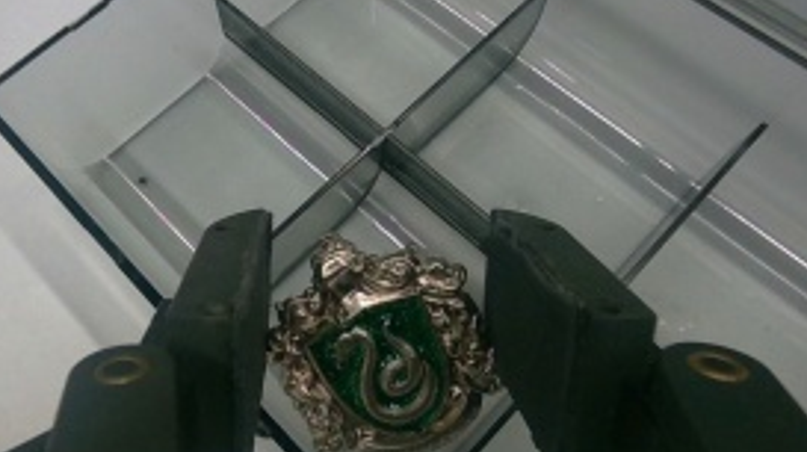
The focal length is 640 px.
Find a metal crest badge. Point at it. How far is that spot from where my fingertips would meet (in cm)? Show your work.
Where the fingertips would meet: at (371, 273), depth ≈ 11.2 cm
Metal crest badge: at (379, 353), depth ≈ 8.9 cm
Forward = object depth − fingertip depth = 8.9 − 11.2 = -2.3 cm
Right of the fingertips ≈ -0.1 cm
Down from the fingertips ≈ 0.9 cm
Straight-line distance = √(forward² + right² + down²) = √((-2.3)² + (-0.1)² + 0.9²) = 2.5 cm
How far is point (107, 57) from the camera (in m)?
0.15
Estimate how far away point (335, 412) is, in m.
0.09
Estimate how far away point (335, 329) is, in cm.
9.0
